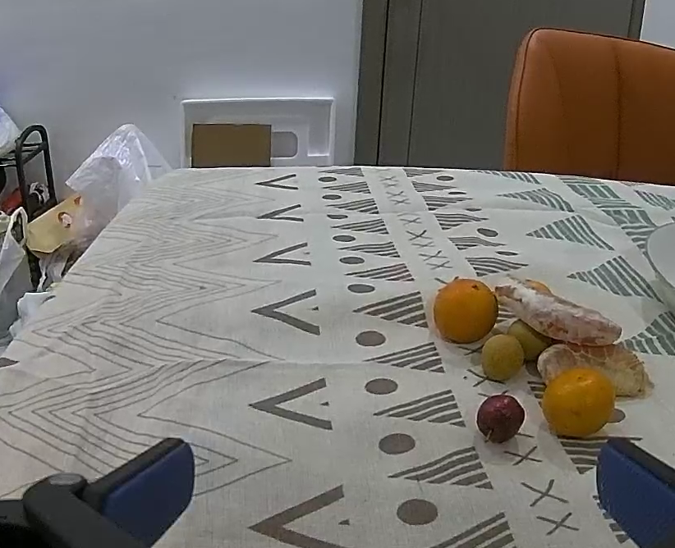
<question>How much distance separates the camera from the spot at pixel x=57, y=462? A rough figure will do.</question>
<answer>The spot at pixel x=57, y=462 sits about 27 cm away.</answer>
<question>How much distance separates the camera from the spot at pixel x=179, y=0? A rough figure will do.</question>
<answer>The spot at pixel x=179, y=0 sits about 165 cm away.</answer>
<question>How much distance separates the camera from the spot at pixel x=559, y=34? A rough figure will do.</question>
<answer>The spot at pixel x=559, y=34 sits about 88 cm away.</answer>
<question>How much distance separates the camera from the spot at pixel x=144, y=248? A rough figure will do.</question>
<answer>The spot at pixel x=144, y=248 sits about 48 cm away.</answer>
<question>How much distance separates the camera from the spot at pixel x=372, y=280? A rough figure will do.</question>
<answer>The spot at pixel x=372, y=280 sits about 43 cm away.</answer>
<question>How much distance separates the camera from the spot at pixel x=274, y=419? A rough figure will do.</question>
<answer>The spot at pixel x=274, y=419 sits about 31 cm away.</answer>
